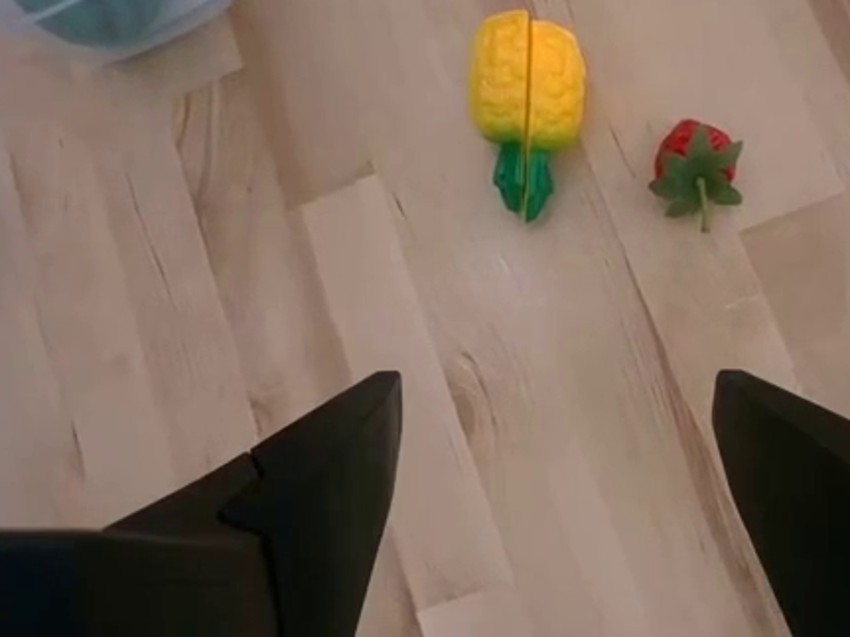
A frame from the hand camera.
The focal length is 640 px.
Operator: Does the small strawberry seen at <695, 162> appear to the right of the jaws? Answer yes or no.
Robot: Yes.
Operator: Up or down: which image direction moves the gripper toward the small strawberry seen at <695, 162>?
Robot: Up.
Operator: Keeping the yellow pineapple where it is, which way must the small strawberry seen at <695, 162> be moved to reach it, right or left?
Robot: Left.
